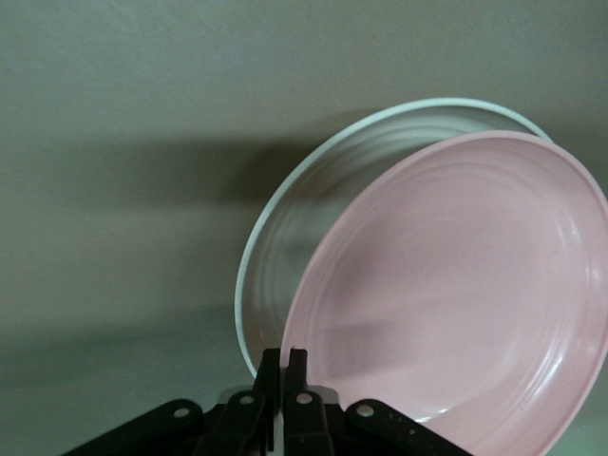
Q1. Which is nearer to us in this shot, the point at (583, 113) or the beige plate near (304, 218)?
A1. That would be the beige plate near (304, 218).

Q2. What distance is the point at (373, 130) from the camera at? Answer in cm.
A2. Somewhere near 17.0 cm.

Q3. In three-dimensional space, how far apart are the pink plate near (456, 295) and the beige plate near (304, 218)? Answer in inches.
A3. The distance is about 3.0 in.

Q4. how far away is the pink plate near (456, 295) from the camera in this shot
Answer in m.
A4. Depth: 0.159 m.

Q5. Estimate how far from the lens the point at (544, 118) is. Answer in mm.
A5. The depth is 203 mm.

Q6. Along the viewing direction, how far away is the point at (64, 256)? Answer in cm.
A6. Depth: 16.7 cm.

